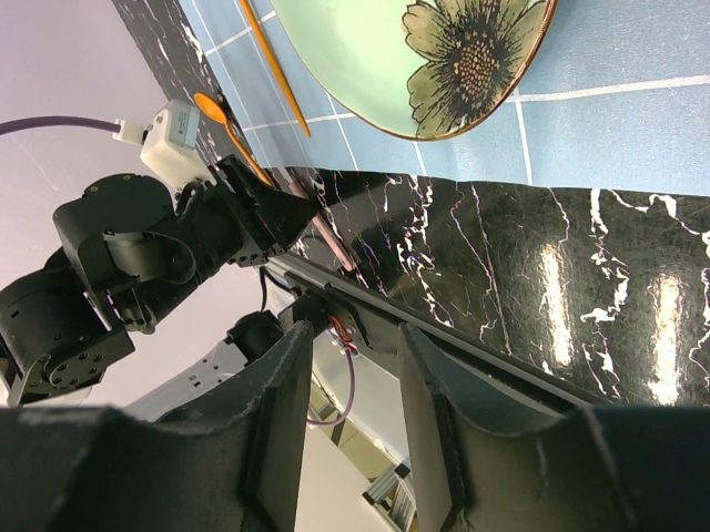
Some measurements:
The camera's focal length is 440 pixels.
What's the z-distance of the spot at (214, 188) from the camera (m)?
0.368
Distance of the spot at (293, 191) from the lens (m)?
0.491
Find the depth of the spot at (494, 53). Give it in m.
0.187
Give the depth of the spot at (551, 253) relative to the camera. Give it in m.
0.250
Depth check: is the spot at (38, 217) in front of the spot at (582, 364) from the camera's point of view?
No.
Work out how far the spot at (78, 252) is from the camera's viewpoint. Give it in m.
0.267
